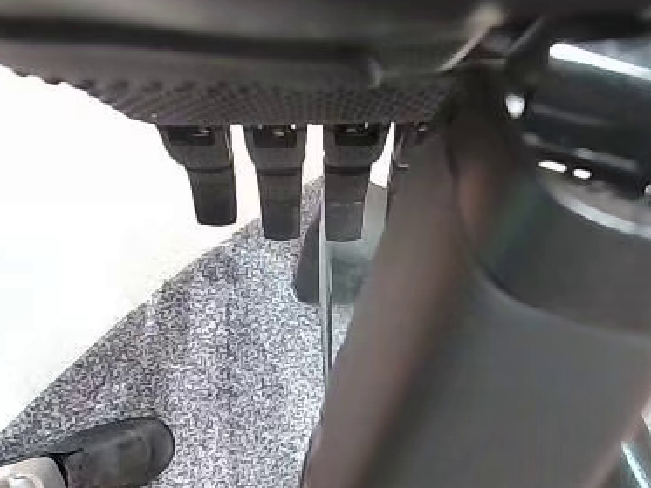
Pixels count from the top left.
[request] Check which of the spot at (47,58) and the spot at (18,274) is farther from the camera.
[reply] the spot at (18,274)
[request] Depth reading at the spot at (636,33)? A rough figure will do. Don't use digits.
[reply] six centimetres
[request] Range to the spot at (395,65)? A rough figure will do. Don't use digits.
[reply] six centimetres
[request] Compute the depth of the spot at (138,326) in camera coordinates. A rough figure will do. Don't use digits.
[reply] fifty-eight centimetres
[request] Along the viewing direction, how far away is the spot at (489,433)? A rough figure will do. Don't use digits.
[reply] seven centimetres
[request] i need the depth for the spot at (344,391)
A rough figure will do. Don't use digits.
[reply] nine centimetres
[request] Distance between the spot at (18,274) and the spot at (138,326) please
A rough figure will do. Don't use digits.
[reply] fourteen centimetres
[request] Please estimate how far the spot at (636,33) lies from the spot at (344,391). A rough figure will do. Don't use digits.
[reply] six centimetres
